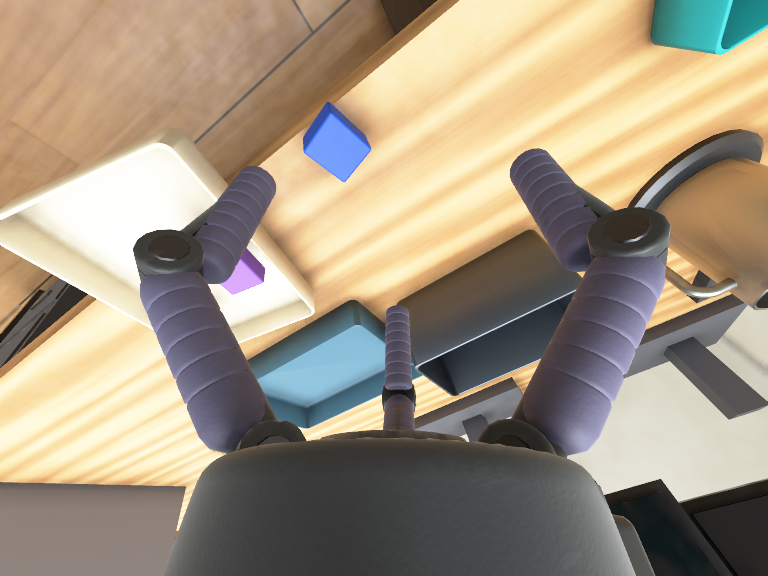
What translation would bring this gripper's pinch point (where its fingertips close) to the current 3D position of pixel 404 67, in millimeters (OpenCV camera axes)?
(11, -134, 75)

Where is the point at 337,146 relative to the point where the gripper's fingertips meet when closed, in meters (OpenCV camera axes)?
(-0.037, -0.077, 0.075)

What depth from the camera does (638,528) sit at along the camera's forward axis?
520 mm

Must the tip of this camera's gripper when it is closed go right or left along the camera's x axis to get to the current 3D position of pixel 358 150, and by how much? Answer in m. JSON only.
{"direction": "left", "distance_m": 0.023}

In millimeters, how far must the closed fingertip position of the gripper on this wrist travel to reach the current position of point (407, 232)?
186

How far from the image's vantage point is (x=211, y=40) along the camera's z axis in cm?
69.3

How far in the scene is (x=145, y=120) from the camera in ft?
2.548

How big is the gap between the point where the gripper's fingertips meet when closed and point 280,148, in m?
0.155

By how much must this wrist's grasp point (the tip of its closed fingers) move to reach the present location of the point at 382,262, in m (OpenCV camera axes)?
(-0.006, -0.006, 0.205)

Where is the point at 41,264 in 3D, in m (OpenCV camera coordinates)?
(-0.261, -0.018, 0.215)

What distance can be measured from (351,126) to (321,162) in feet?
0.111

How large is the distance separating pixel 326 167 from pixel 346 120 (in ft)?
0.119

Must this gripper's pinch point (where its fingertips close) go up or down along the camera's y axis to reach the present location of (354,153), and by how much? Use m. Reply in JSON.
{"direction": "up", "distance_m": 0.075}

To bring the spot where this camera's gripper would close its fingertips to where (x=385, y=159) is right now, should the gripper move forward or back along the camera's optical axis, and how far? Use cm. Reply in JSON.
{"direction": "forward", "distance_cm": 11.9}

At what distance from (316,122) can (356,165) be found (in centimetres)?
4.0

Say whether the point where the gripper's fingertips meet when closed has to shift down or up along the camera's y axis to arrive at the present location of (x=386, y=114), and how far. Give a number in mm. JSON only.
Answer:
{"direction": "up", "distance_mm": 112}

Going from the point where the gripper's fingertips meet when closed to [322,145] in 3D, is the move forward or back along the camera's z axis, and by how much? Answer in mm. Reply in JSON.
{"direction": "forward", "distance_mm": 72}

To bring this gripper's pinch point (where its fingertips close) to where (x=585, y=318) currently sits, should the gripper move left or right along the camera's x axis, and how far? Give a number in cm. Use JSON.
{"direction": "right", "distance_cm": 3.7}

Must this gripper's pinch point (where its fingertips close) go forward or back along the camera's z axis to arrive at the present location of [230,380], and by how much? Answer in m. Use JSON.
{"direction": "back", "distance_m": 0.069}

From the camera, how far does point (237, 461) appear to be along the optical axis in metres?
0.041
